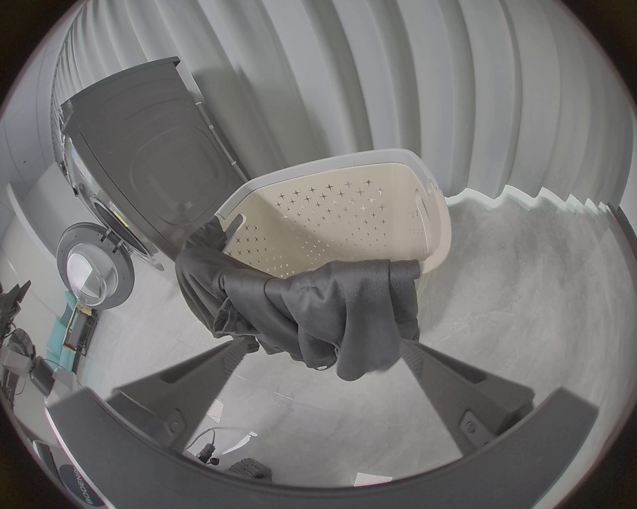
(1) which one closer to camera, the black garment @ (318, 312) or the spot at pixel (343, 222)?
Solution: black garment @ (318, 312)
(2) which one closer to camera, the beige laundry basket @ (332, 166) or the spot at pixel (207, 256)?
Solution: spot at pixel (207, 256)
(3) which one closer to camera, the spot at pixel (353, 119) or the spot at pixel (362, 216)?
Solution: spot at pixel (362, 216)
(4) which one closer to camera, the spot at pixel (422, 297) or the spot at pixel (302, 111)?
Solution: spot at pixel (422, 297)
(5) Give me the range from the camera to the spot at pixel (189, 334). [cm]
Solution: 61.4
